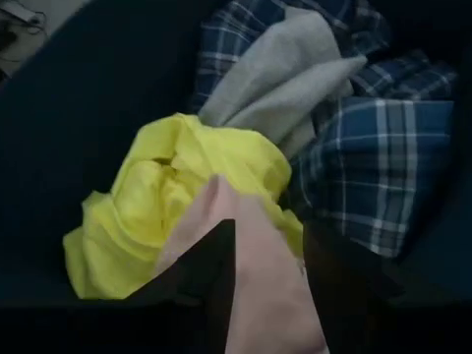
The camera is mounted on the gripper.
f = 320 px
In which direction, right or left, would the plaid seen at <378, 168> travel across the frame if it were taken away from the middle? Format: JSON
Answer:
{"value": "right"}
If the gripper moved right, as seen from its wrist camera, would that carry it toward the plaid seen at <378, 168>? Format: JSON
Answer:
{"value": "yes"}
